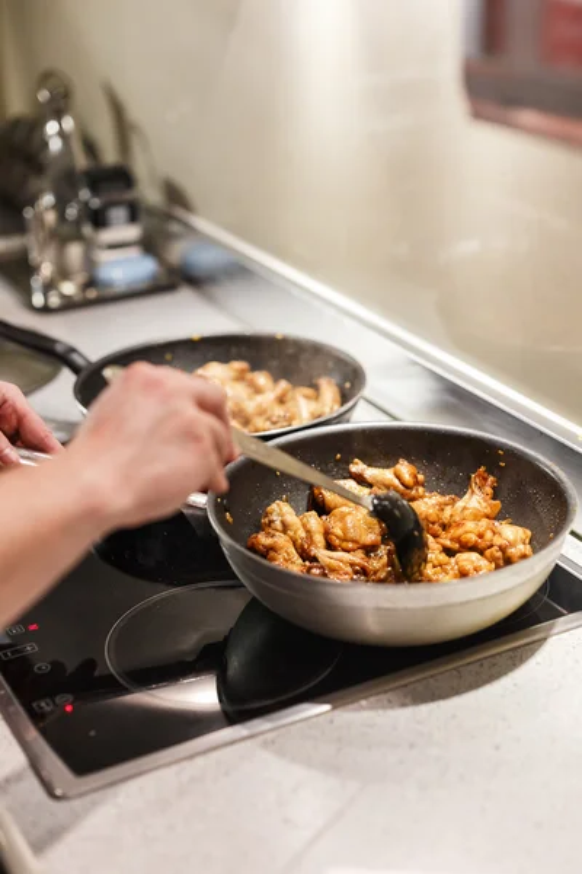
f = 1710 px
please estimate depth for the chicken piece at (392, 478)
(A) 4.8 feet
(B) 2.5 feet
A
